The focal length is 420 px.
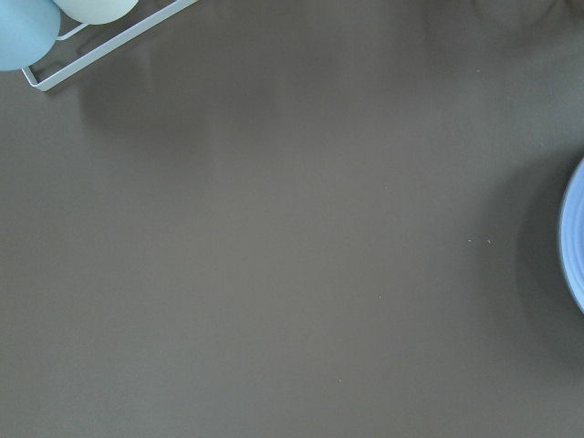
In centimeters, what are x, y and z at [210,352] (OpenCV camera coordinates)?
(-7.6, 12.1, 39.1)

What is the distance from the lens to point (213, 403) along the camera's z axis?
1.284 feet

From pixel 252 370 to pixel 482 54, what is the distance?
358 mm

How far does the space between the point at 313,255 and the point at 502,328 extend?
0.185 m

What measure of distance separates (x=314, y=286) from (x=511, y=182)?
0.204 meters

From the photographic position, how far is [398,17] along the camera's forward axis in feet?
1.272

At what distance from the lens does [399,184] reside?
0.388 m

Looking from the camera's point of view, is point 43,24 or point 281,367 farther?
point 281,367

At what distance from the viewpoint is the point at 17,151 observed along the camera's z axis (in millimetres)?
394

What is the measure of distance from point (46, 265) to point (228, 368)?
0.639 ft

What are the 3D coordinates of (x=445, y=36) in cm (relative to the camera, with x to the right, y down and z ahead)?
(14.0, -17.0, 38.7)

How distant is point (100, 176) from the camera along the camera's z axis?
0.393 meters

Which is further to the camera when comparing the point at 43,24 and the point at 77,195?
the point at 77,195

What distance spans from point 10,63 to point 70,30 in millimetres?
104

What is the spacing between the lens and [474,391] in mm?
387

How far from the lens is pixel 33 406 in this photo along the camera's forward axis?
394 mm

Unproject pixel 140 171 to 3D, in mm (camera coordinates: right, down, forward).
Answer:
(-141, -47, 392)

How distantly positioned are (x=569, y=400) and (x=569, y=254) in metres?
0.139

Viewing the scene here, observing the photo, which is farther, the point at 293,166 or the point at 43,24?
the point at 293,166

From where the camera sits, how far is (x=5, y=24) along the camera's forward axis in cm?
27.8

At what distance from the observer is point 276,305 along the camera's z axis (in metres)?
0.390
